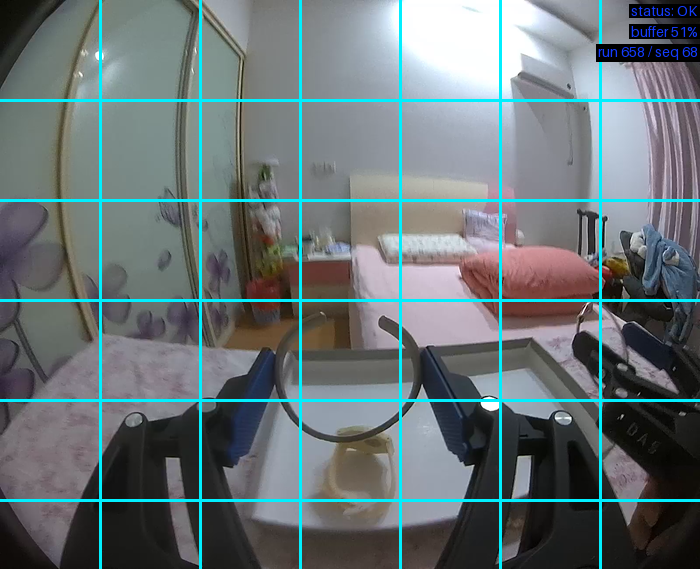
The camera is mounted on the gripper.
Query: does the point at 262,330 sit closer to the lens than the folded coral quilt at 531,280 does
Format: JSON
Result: {"result": false}
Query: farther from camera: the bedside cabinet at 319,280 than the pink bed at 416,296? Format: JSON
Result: {"result": true}
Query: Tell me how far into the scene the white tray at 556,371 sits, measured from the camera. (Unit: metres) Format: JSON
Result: {"result_m": 0.24}
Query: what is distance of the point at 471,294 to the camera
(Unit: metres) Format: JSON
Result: {"result_m": 1.28}
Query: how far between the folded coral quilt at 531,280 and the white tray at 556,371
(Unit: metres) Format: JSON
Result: {"result_m": 0.90}
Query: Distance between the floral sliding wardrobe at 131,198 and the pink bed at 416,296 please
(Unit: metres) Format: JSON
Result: {"result_m": 1.37}
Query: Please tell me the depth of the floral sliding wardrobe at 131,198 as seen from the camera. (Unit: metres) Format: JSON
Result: {"result_m": 0.79}
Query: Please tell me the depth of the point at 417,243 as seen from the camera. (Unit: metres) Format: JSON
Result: {"result_m": 1.86}
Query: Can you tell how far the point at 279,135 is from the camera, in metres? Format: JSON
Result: {"result_m": 1.85}
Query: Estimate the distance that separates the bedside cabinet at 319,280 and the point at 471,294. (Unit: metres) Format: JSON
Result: {"result_m": 1.04}
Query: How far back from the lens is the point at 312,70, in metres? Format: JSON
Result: {"result_m": 1.66}
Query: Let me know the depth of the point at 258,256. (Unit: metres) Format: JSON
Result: {"result_m": 2.04}
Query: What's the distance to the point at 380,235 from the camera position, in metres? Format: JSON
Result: {"result_m": 2.07}
